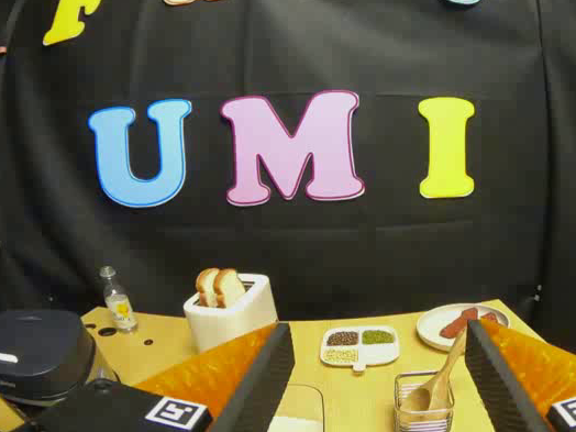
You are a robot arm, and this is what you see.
Operator: Checking: how far is the chopstick holder seen at (424, 414) from my camera right now?
A: 34.8 centimetres
B: 98.4 centimetres
C: 58.5 centimetres
Robot: A
Operator: What is the true 3D distance from point (381, 140) to the chopstick holder seen at (424, 414)?
A: 74.3 centimetres
B: 37.6 centimetres
Robot: A
Operator: How far into the scene is point (381, 140), counting from the camera?
A: 209.1 centimetres
B: 322.6 centimetres
C: 87.9 centimetres
D: 135.6 centimetres
Robot: C
